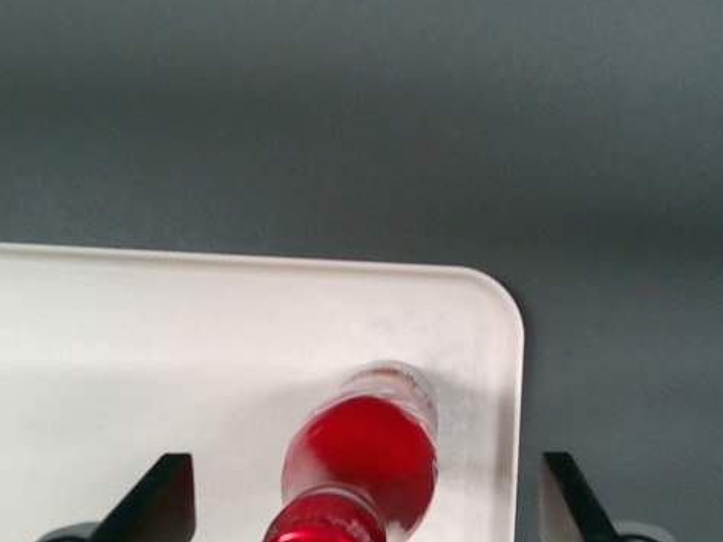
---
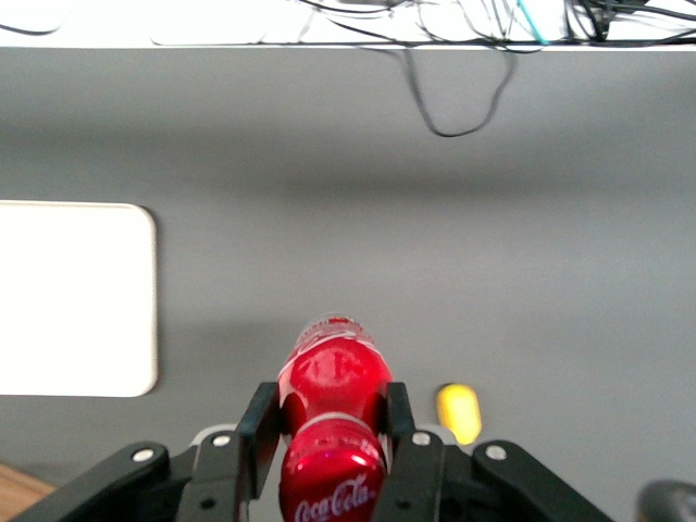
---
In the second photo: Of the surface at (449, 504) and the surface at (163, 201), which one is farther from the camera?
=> the surface at (163, 201)
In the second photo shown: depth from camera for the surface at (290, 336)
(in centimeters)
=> 58.2 centimeters
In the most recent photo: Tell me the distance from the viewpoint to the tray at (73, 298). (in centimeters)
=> 56.8 centimeters
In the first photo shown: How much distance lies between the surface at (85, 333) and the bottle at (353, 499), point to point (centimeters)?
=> 23.3 centimeters
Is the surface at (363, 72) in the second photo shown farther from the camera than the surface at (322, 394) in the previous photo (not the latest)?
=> yes
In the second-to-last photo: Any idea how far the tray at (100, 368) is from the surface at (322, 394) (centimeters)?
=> 11.9 centimeters
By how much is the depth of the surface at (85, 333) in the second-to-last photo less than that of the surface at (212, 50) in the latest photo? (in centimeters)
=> 23.1 centimeters
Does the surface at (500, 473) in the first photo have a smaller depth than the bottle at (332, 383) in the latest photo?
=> no
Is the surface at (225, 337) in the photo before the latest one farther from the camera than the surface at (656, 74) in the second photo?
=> no
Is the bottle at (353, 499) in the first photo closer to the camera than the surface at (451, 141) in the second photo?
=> yes
